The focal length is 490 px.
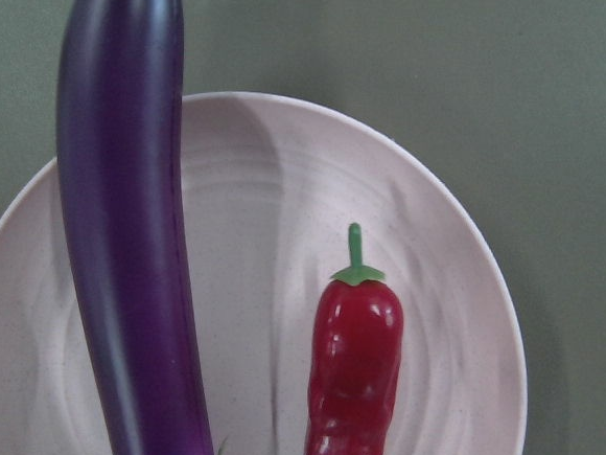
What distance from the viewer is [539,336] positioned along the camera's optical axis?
20.1cm

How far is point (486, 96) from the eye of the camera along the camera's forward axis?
0.687 ft

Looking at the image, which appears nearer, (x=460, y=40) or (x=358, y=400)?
(x=358, y=400)

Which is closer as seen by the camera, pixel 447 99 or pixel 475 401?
pixel 475 401

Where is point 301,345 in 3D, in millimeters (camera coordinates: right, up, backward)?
(-1, -51, -209)

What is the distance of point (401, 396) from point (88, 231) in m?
0.139

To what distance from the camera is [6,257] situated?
0.207 metres

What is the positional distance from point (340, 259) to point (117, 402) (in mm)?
102

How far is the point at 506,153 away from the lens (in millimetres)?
207

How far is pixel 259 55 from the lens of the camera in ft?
0.734

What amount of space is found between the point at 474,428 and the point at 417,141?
12.0cm

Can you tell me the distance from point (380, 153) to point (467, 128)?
0.155ft

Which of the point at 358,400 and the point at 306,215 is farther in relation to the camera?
the point at 306,215

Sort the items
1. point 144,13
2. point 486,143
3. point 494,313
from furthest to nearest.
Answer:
point 486,143
point 494,313
point 144,13

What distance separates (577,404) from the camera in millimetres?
197

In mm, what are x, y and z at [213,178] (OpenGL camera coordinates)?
(-40, 22, -217)

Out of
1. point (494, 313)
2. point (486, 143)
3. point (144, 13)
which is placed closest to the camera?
point (144, 13)

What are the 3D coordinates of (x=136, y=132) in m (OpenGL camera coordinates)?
(-0.055, 0.032, -0.163)

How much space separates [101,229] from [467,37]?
6.67 inches

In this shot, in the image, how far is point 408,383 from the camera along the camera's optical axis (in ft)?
0.663

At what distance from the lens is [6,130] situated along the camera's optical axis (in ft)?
0.780

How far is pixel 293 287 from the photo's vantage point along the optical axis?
8.32 inches

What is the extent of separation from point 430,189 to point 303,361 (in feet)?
0.296
